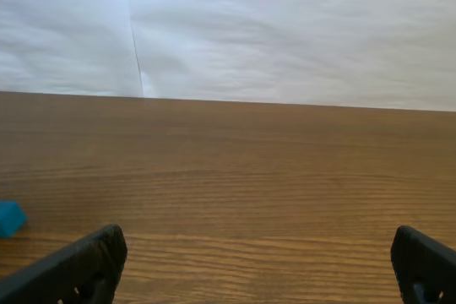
**Is the blue cube still farther away than 26 centimetres along the line the tool tip is pointing? Yes or no?**
No

**For the blue cube, what's the left/right correction for the gripper?**
It comes to 26.8 centimetres to the left.

